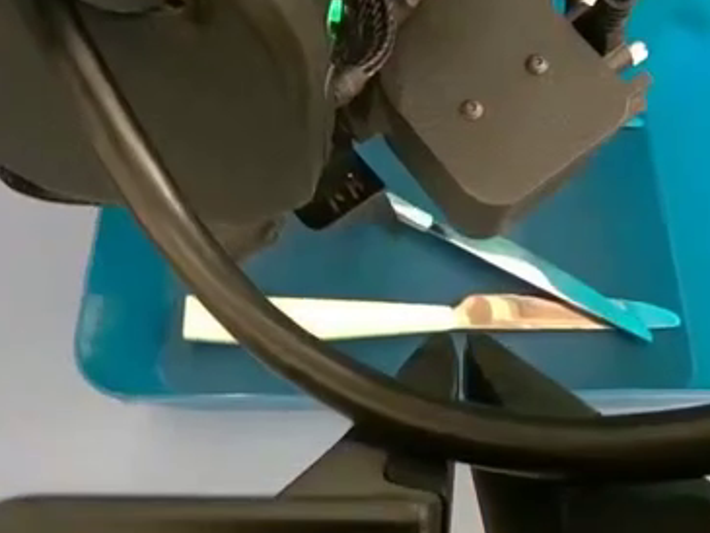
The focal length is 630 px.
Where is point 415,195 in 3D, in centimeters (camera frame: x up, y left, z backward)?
(3.4, -3.0, -30.3)

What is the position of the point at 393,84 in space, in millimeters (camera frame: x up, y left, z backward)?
(39, -9, -137)

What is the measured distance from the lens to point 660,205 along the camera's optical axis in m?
0.306

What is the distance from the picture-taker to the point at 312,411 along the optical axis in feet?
0.883

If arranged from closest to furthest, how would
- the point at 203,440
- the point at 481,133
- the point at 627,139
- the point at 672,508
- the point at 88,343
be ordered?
the point at 672,508 < the point at 481,133 < the point at 88,343 < the point at 203,440 < the point at 627,139

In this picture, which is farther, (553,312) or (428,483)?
(553,312)

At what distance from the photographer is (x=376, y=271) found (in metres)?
0.291

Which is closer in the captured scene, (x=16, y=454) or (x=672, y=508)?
(x=672, y=508)

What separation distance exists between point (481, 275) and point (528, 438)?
231 millimetres

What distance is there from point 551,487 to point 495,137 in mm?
88

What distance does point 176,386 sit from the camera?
0.272 meters

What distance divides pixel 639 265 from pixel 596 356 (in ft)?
0.171

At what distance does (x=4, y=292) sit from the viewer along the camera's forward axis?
284 mm

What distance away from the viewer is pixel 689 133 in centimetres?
29.5

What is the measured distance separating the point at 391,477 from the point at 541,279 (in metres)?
0.241

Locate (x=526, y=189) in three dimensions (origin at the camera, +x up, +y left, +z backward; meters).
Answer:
(0.016, -0.037, -0.132)

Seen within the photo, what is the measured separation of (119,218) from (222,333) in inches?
2.43

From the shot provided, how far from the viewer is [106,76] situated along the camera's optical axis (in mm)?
85

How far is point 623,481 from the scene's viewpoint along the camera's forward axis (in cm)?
5.9

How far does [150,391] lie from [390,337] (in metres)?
0.100

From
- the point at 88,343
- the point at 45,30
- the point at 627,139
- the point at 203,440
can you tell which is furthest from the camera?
the point at 627,139

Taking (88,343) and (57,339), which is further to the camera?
(57,339)

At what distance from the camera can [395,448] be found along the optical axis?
0.222ft
